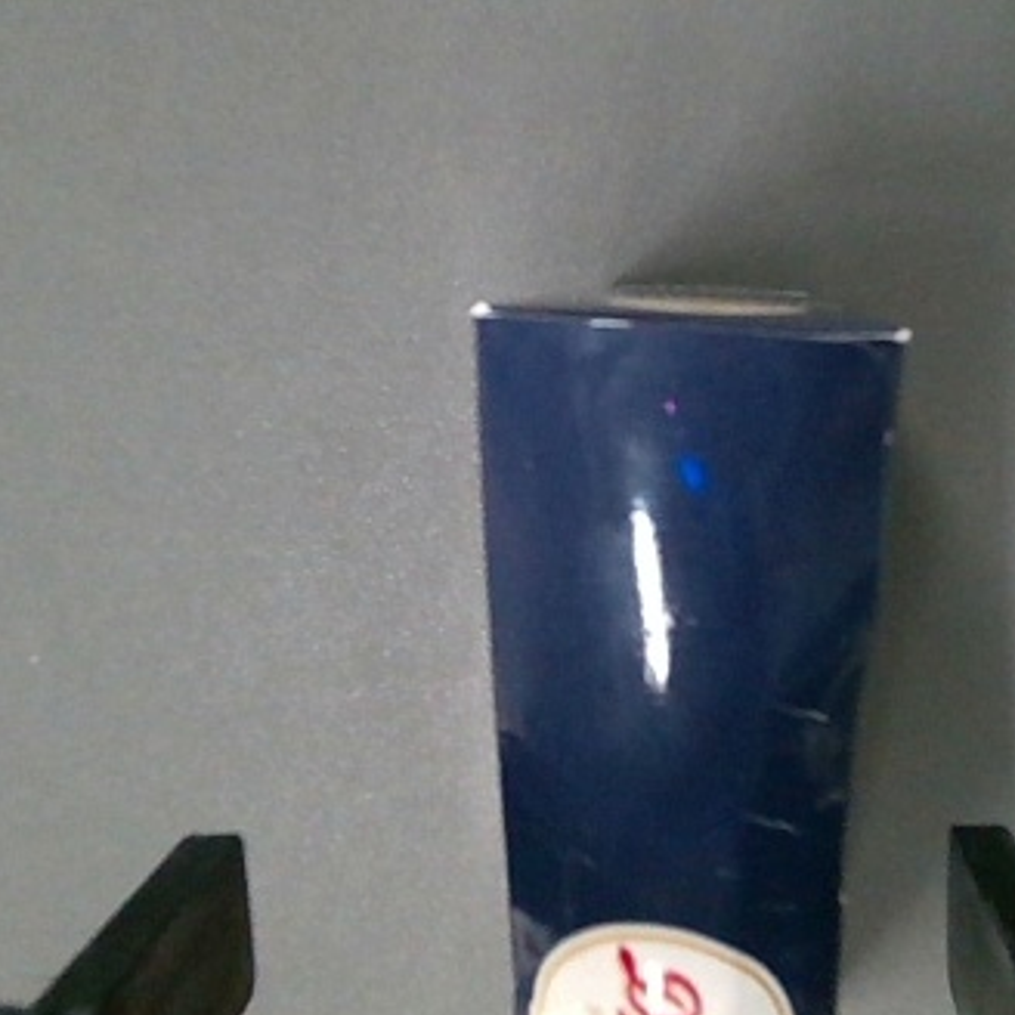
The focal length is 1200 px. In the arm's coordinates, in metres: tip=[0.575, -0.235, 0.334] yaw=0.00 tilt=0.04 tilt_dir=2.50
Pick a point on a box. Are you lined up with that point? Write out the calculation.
Box: pixel (688, 741)
Going straight down, the gripper lands at: (588, 830)
Offset right in the picture: about 0.014 m
Offset up in the picture: about 0.023 m
Picture right, in the arm's axes = (cos(yaw), sin(yaw)) = (cos(0.00), sin(0.00)) = (1.000, 0.000)
Picture up, in the arm's axes = (-sin(yaw), cos(yaw)) = (0.000, 1.000)
Move = offset right * picture right + offset up * picture up = 0.014 * (1.000, 0.000) + 0.023 * (0.000, 1.000) = (0.014, 0.023) m
Goal = tip + move = (0.575, -0.235) + (0.014, 0.023) = (0.589, -0.212) m
Distance to move = sqrt(0.014^2 + 0.023^2) = 0.027 m
Lined up (within 0.02 m)? 0.027 >= 0.02, so no
